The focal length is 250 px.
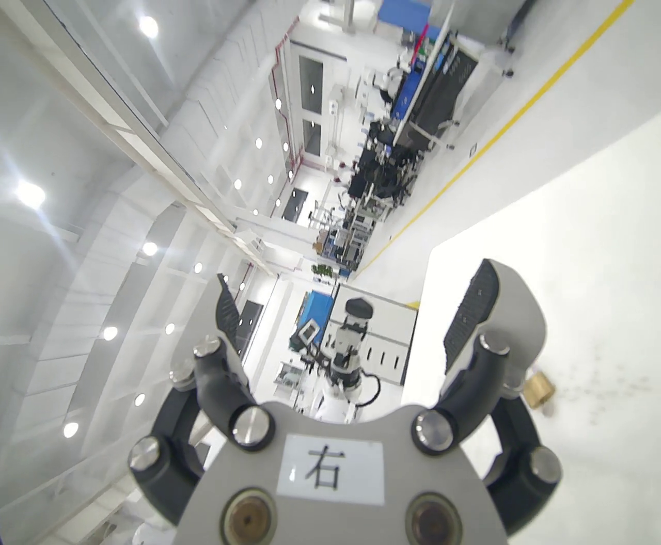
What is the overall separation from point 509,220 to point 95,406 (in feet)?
16.411

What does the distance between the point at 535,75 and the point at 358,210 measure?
3.982m

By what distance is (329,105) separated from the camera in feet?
18.333

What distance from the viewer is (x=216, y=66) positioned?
11.424 ft

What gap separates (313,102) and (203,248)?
4.271m

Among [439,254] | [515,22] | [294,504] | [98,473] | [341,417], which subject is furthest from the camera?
[98,473]

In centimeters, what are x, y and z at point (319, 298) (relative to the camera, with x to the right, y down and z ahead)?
(-17.9, 43.0, 260.9)

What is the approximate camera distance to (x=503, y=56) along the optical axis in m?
2.314

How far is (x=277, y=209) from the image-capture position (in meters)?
6.393

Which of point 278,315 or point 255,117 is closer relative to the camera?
point 255,117

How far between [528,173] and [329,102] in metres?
5.134

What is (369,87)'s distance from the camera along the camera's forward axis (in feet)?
12.004

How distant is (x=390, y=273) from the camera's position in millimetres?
4042

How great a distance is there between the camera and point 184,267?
14.122 feet

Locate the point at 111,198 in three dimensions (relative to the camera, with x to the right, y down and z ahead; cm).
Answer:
(-267.2, -68.2, 274.4)

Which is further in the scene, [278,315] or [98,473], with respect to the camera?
[278,315]

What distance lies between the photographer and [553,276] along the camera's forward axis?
0.370 metres

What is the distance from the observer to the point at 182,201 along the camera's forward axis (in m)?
3.694

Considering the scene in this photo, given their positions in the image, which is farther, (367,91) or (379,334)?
(367,91)

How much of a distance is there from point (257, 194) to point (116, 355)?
13.969 feet

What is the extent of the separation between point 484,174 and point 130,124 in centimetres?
341.2

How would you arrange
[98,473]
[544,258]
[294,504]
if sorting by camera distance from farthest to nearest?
[98,473], [544,258], [294,504]

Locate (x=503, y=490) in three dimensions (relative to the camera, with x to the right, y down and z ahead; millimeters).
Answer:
(44, 62, 60)
